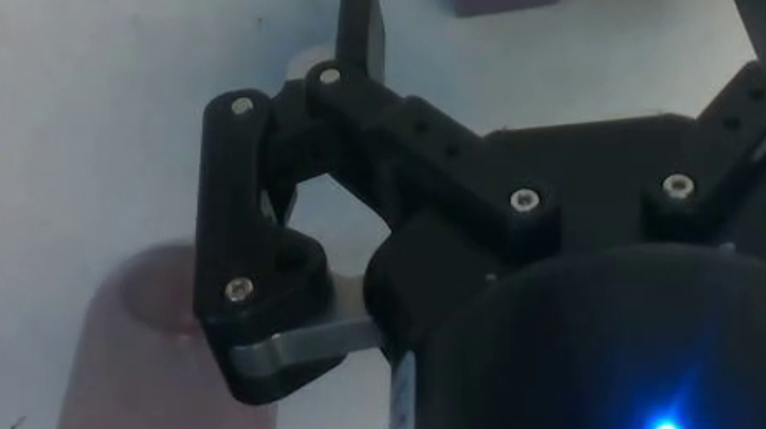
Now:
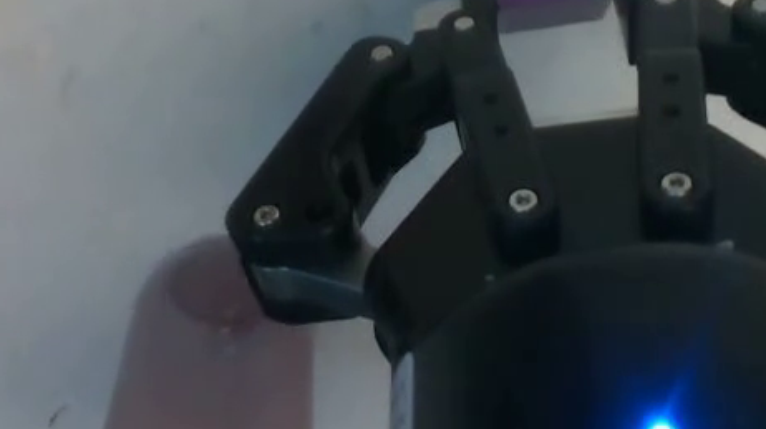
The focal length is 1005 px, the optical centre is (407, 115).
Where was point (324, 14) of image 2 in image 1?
[269, 8]
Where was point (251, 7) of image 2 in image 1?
[188, 4]
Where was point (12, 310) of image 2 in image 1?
out of view
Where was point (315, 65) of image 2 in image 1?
[264, 63]
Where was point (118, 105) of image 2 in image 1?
[50, 111]
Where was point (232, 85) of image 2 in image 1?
[174, 86]
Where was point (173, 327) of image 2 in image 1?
[124, 343]
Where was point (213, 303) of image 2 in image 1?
[167, 315]
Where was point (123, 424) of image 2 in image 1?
out of view
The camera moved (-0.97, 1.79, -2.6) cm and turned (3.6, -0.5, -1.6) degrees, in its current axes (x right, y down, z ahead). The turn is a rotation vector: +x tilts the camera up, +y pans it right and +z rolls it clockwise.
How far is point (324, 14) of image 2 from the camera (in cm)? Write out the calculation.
In image 1: (269, 8)
Lens distortion: small
Without the rotation = (269, 8) rotated by (-3.6, 0.5, 1.6) degrees = (281, 68)
Disparity in y = 68 − 14 = 54 px
Pixels from centre = 68 − 115 = -47 px
Depth = (focal length × move down − pixels from centre × move ahead) / disparity = (1005 × 1.79 − (-47) × (-2.6)) / 54 = (1798.95 − 122.2) / 54 = 1676.75 / 54 = 31.1 cm
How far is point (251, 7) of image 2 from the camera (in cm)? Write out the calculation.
In image 1: (188, 4)
Lens distortion: small
Without the rotation = (188, 4) rotated by (-3.6, 0.5, 1.6) degrees = (201, 62)
Disparity in y = 62 − 7 = 55 px
Pixels from centre = 62 − 115 = -53 px
Depth = (focal length × move down − pixels from centre × move ahead) / disparity = (1005 × 1.79 − (-53) × (-2.6)) / 55 = (1798.95 − 137.8) / 55 = 1661.15 / 55 = 30.2 cm
